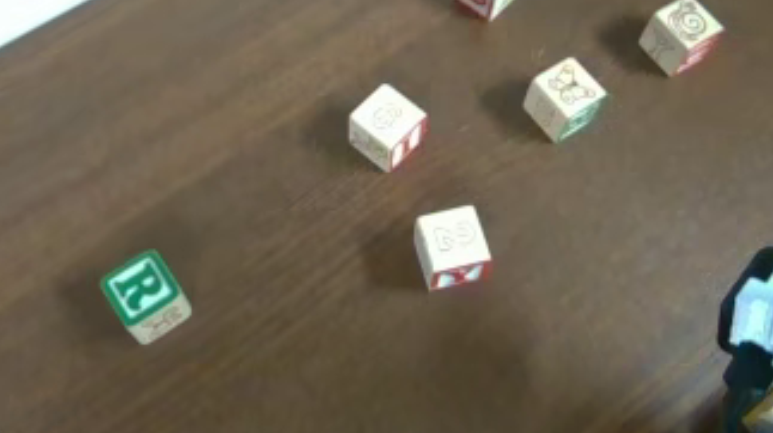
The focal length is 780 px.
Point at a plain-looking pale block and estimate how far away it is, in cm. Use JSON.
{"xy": [388, 123], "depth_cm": 41.9}
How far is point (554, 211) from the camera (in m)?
0.433
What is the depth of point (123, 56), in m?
0.468
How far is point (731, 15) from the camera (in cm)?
50.1
